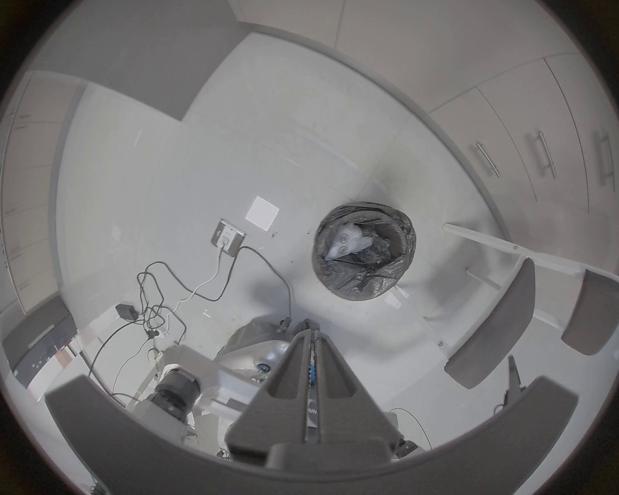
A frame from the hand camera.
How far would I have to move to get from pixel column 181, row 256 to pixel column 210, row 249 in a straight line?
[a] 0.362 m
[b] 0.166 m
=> b
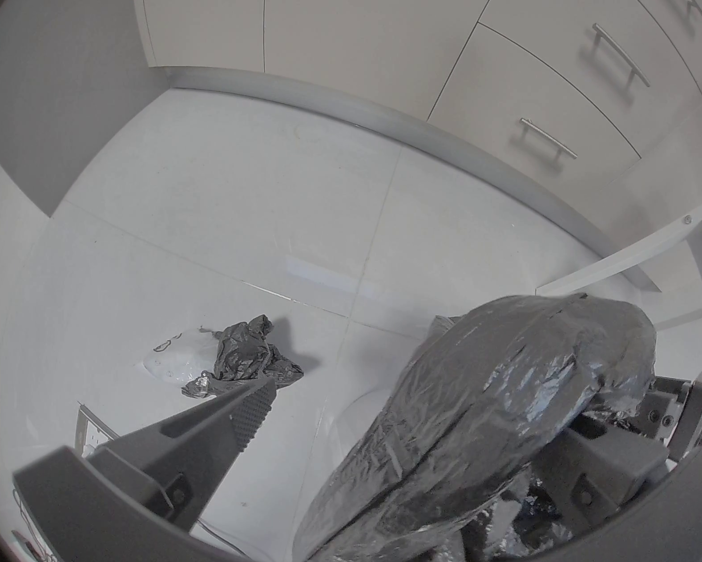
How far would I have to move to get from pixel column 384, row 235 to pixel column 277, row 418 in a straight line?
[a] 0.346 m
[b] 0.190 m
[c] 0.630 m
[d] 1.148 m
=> a
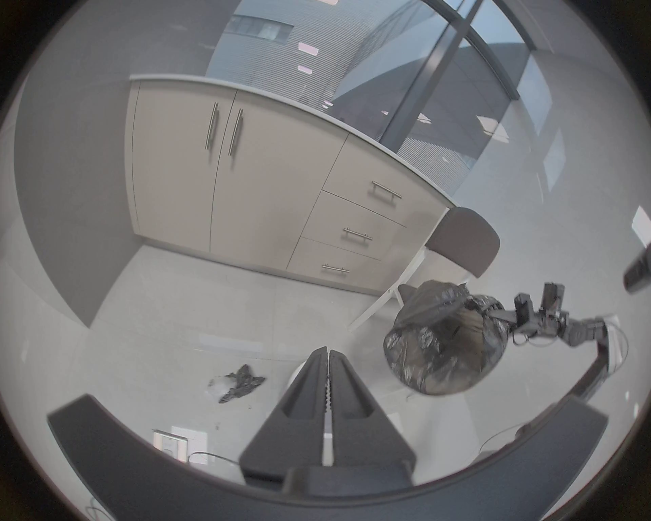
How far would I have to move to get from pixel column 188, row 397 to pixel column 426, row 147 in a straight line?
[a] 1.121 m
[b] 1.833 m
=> b
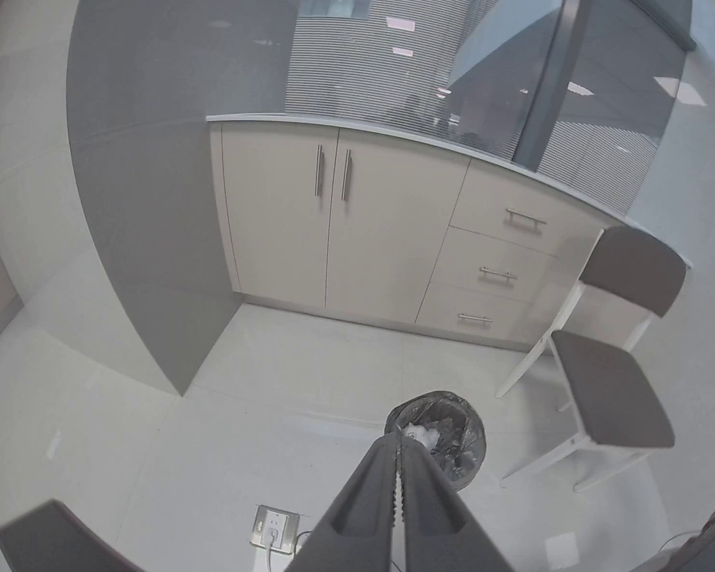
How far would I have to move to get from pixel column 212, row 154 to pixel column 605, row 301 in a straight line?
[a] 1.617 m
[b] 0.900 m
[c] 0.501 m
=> a
